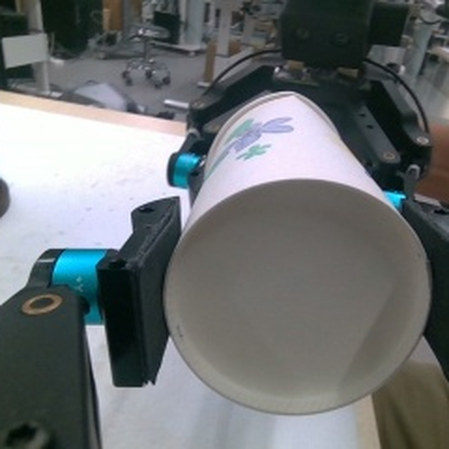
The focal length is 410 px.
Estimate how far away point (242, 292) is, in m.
0.08
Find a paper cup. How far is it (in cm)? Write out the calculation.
Pixel: (298, 279)
Edge pixels: (178, 348), (381, 194)
Size in pixels = √((381 - 178)² + (348 - 194)²) = 255 px
Actual size ≈ 5.1 cm
Depth = focal length · actual size / size in pixels = 410 · 5.1 / 255 = 8.2 cm
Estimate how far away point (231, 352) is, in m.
0.09
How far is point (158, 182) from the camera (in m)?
0.44
